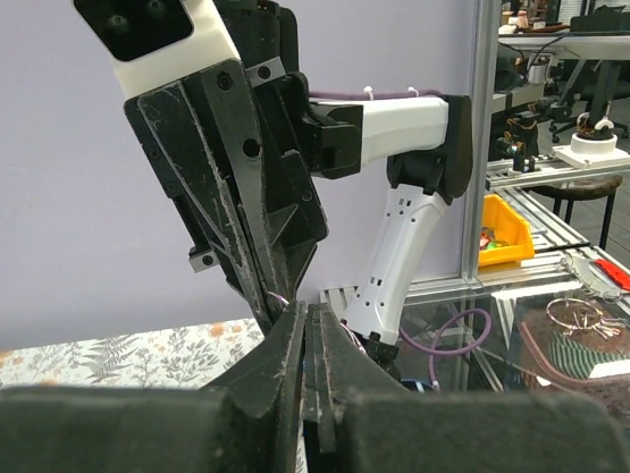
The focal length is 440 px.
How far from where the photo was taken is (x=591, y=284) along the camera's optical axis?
0.807 m

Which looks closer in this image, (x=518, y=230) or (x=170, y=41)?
(x=170, y=41)

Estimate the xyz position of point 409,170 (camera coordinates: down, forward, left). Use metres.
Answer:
(-0.080, 0.544, -0.115)

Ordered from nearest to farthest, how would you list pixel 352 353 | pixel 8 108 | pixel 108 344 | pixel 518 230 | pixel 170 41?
pixel 352 353, pixel 170 41, pixel 8 108, pixel 108 344, pixel 518 230

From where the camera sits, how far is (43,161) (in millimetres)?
724

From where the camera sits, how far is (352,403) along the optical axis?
3.3cm

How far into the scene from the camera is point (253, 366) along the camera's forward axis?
87 millimetres

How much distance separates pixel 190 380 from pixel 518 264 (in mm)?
669

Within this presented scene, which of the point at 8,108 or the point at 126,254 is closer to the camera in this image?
the point at 8,108

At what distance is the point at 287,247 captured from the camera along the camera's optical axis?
226 millimetres

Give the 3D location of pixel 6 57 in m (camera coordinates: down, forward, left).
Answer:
(-0.263, 0.653, 0.454)

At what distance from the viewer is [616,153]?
125.1cm

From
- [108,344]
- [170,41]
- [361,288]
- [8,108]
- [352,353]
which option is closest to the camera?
[352,353]

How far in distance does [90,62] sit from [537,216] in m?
0.995

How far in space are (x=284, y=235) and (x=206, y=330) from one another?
0.643 metres

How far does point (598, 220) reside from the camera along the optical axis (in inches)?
87.12

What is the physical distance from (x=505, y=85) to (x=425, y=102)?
0.541 meters

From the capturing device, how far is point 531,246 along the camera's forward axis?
880 mm

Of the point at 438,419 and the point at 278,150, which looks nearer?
the point at 438,419

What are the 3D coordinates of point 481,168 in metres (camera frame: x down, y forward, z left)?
(-0.118, 0.770, -0.290)

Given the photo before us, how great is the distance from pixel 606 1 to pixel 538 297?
4.957 meters

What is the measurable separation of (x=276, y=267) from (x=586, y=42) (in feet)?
2.963

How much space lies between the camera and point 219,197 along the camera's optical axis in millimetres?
190
